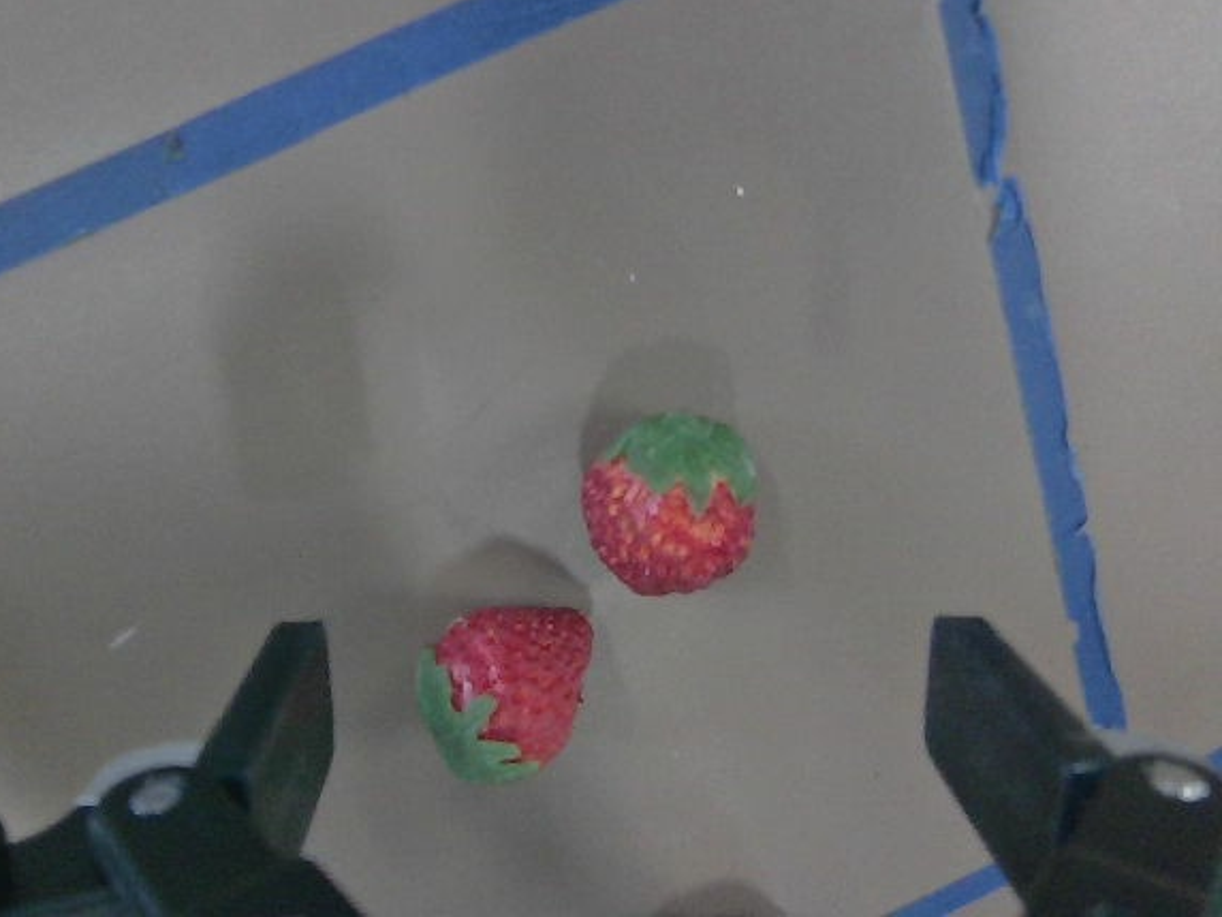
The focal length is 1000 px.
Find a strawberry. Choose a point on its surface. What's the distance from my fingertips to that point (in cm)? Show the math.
Where the fingertips would meet: at (627, 644), depth: about 15.9 cm
Strawberry: at (498, 687), depth: about 17.5 cm
Forward = object depth - fingertip depth = 17.5 - 15.9 = 1.6 cm
Right of the fingertips: about -2.1 cm
Down from the fingertips: about 1.1 cm
Straight-line distance = sqrt(forward^2 + right^2 + down^2) = sqrt(1.6^2 + (-2.1)^2 + 1.1^2) = 2.9 cm
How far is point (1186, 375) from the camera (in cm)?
21.9
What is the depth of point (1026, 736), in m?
0.11
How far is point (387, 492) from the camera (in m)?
0.19
